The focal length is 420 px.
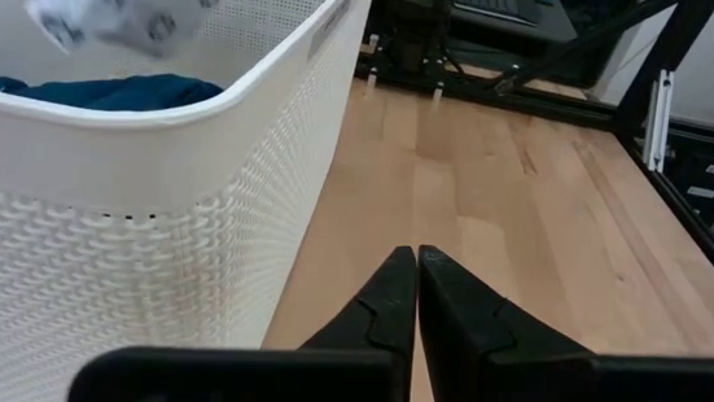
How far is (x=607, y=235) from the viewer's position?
1.498ft

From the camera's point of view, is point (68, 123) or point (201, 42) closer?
point (68, 123)

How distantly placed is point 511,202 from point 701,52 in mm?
2727

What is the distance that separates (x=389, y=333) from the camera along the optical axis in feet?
0.205

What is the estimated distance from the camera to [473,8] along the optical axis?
0.879 metres

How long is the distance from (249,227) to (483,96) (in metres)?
0.619

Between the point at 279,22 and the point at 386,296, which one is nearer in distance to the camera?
the point at 386,296

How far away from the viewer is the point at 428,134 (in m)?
0.573

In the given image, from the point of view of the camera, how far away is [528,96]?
696mm

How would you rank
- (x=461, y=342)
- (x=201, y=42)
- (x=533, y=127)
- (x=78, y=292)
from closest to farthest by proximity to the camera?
1. (x=461, y=342)
2. (x=78, y=292)
3. (x=201, y=42)
4. (x=533, y=127)

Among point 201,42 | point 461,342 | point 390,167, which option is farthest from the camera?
point 390,167

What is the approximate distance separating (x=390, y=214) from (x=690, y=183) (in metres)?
0.596

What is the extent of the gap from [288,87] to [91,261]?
0.074 m

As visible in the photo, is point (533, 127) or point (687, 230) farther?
point (533, 127)

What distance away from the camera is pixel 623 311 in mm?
370

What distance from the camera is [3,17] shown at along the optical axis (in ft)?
1.119

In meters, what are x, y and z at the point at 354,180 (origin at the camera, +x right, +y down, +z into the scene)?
(-0.003, -0.022, 0.459)

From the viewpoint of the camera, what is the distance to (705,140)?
25.81 inches

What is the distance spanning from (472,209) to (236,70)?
289 millimetres

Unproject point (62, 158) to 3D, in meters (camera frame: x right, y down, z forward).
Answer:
(-0.058, -0.008, 0.082)

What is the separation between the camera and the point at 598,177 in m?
0.557

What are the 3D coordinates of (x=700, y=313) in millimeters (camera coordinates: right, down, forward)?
(320, 104, 384)

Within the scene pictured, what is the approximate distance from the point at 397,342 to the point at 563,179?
1.786 feet
